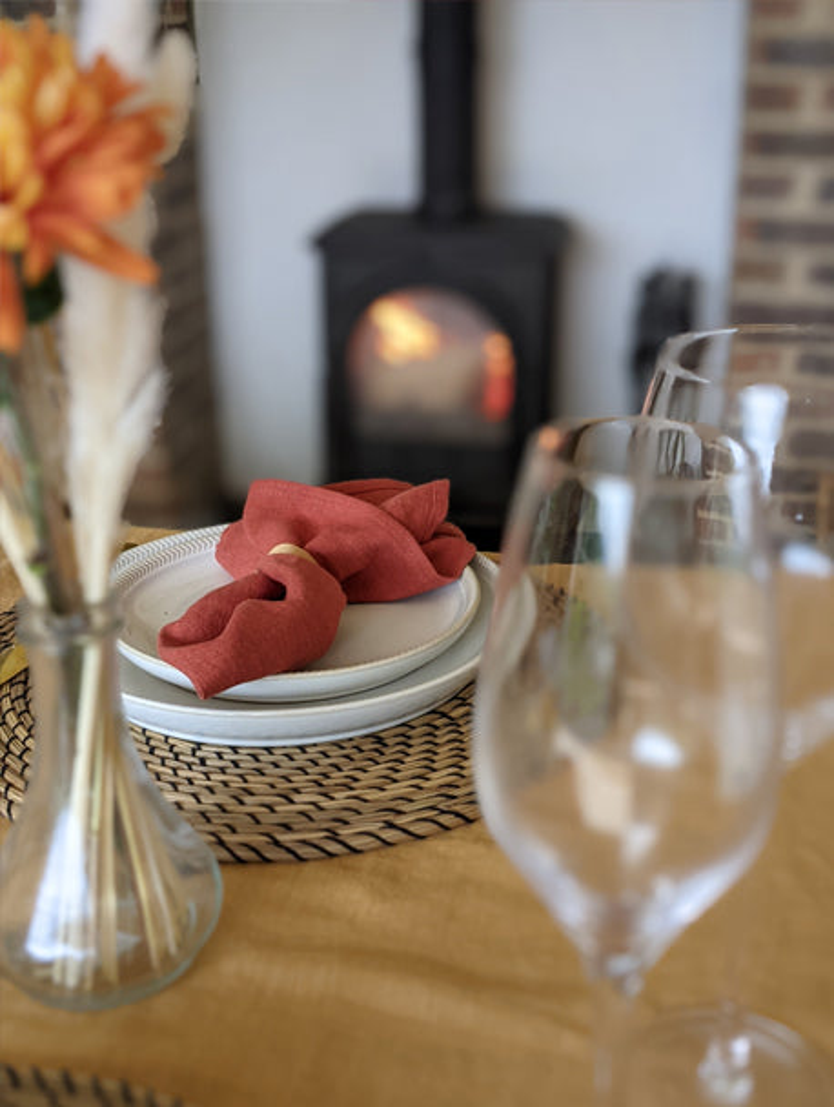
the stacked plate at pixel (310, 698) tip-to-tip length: 205 mm
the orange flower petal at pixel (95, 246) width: 14 mm
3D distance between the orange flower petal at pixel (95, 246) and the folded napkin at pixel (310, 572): 353 mm
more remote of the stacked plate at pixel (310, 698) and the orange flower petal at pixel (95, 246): the stacked plate
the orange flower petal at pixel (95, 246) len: 56 mm
